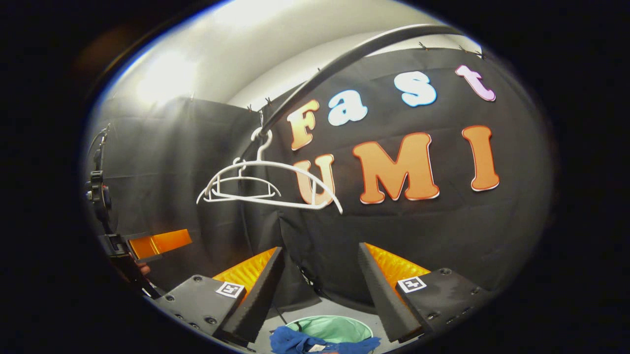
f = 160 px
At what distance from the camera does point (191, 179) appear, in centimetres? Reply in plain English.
The camera is separated from point (191, 179) by 80.8 cm.

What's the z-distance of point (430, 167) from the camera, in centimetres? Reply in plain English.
Measured from the camera, point (430, 167) is 53.4 cm away.

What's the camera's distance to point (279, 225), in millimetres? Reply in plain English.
Relative to the camera, point (279, 225) sits at a depth of 1102 mm.

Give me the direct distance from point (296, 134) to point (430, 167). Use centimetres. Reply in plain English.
The real-world distance between point (296, 134) and point (430, 167) is approximately 87.8 cm.

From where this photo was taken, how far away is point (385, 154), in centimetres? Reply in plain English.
Measured from the camera, point (385, 154) is 67.1 cm away.

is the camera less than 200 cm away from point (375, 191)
Yes

